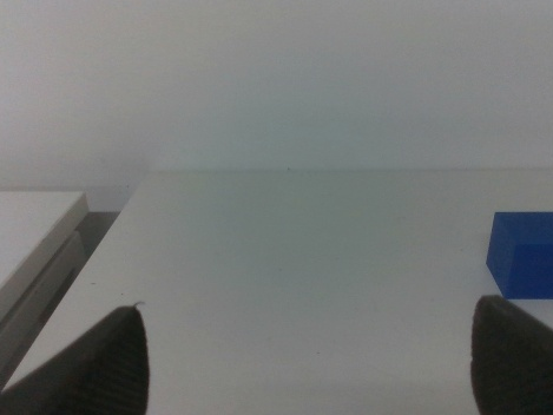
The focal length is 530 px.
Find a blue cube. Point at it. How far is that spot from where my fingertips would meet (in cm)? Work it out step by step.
Where the fingertips would meet: pixel (309, 342), depth ≈ 11.9 cm
Blue cube: pixel (534, 255), depth ≈ 39.3 cm
Ahead = object depth - fingertip depth = 39.3 - 11.9 = 27.4 cm
Right of the fingertips ≈ 17.4 cm
Down from the fingertips ≈ 0.7 cm
Total distance = √(ahead² + right² + down²) = √(27.4² + 17.4² + 0.7²) = 32.5 cm
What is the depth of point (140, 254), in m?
0.489
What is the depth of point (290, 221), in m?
0.534
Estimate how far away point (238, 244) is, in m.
0.496
